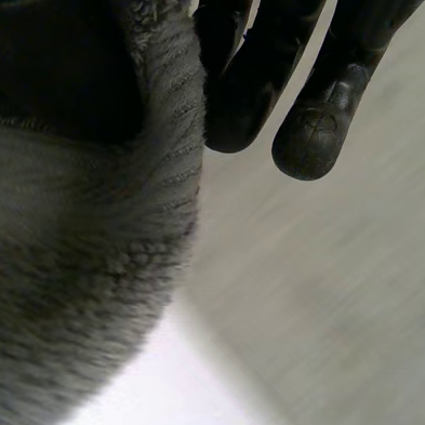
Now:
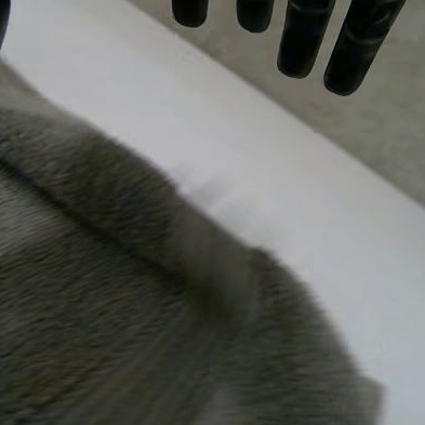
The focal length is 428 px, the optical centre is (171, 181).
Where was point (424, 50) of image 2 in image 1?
[267, 267]
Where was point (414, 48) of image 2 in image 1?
[260, 263]
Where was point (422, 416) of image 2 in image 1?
out of view
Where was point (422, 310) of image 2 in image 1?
out of view
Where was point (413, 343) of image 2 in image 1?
out of view
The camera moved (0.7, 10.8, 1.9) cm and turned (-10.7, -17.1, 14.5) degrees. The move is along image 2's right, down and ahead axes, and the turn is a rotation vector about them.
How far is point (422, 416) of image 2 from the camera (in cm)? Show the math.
In image 1: out of view, so can't triangulate
Depth by eye ≈ 21.1 cm
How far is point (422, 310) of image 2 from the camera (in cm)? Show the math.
In image 1: out of view, so can't triangulate
Depth by eye ≈ 30.0 cm
